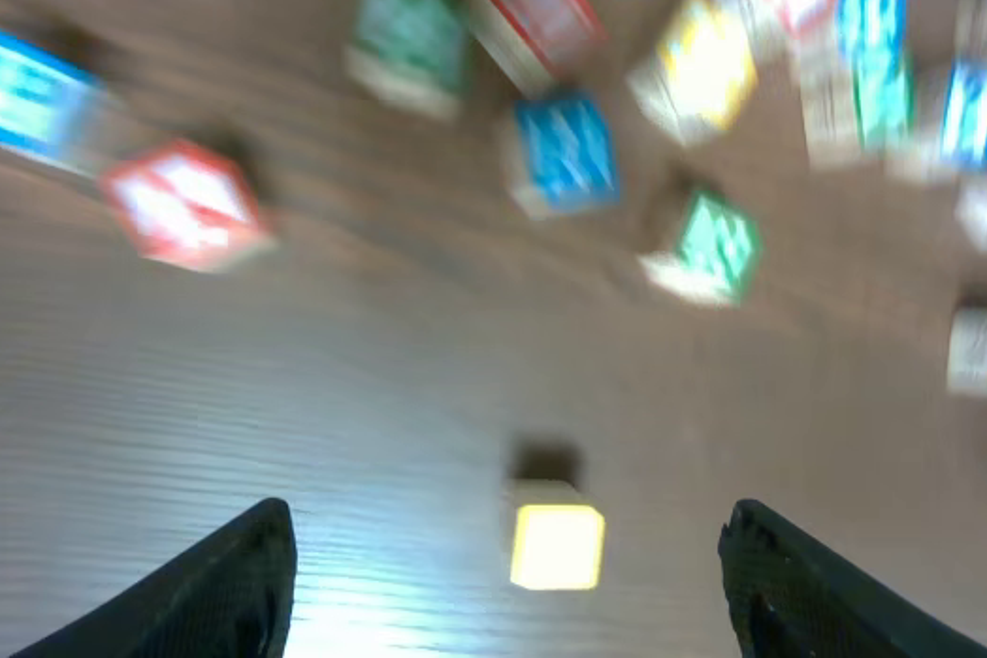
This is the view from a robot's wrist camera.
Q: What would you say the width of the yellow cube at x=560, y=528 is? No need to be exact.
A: It measures about 3 cm.
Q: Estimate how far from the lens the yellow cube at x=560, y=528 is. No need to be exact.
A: Looks like 22 cm.
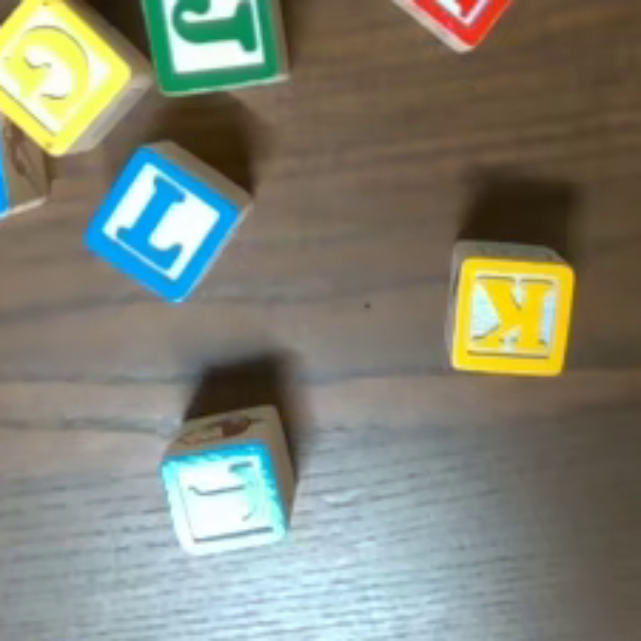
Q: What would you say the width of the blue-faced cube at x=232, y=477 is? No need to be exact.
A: It measures about 3 cm.
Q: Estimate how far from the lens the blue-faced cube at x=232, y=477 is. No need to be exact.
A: Looks like 25 cm.
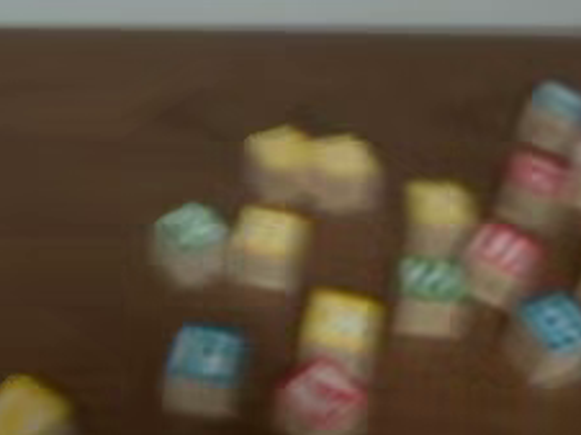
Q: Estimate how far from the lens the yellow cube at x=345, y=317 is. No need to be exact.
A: Looks like 41 cm.
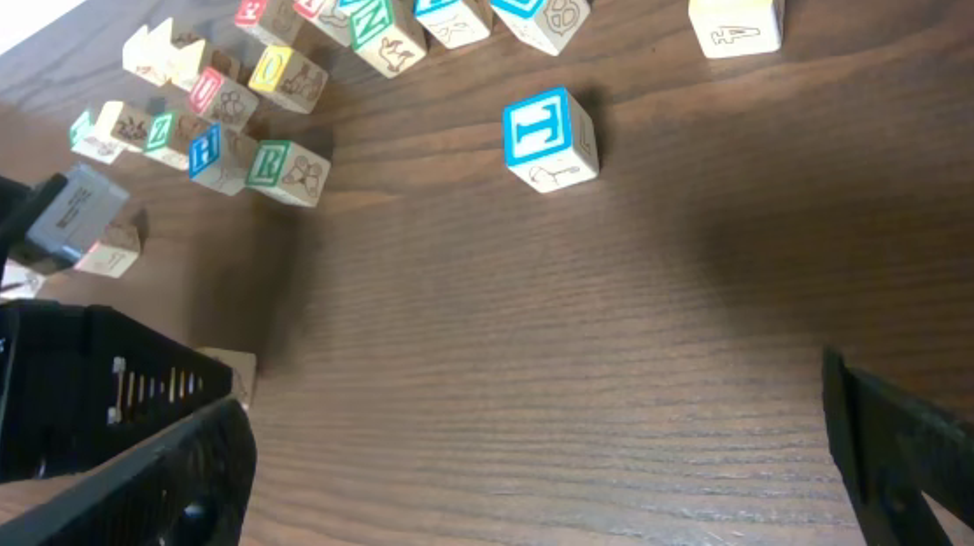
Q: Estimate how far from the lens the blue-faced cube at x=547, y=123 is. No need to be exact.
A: Looks like 23 cm.
